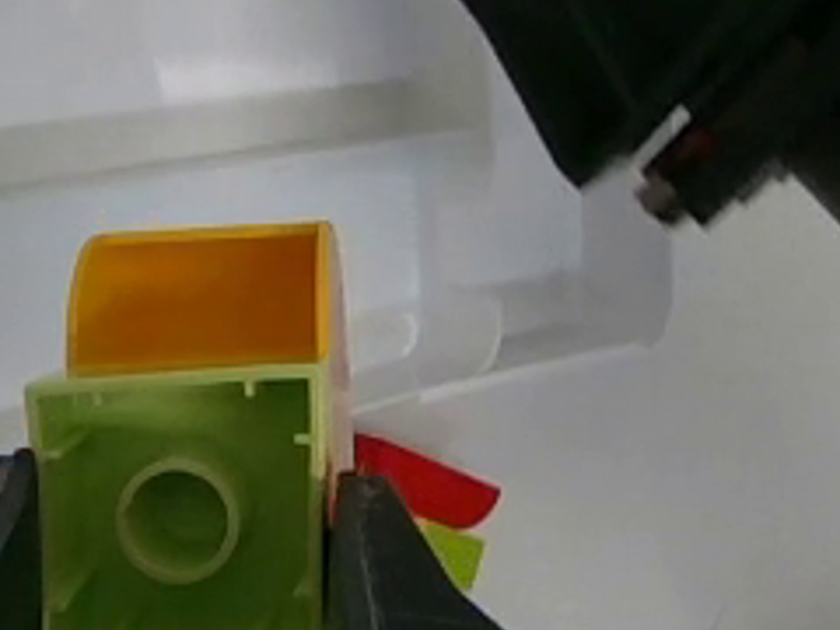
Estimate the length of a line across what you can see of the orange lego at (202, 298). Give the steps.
True size ~ 3.2 cm
Edge pixels: (72, 304), (331, 293)
Size in pixels = sqrt((331 - 72)**2 + (304 - 293)**2) = 259 px
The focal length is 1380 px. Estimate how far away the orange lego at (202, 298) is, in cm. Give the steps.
Depth = focal length * true size / size in pixels = 1380 * 3.2 / 259 = 17.1 cm
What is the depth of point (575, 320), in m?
0.538
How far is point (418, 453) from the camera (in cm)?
49.5
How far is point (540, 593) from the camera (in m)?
0.551
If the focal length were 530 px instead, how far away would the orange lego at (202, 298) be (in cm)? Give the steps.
Depth = focal length * true size / size in pixels = 530 * 3.2 / 259 = 6.5 cm
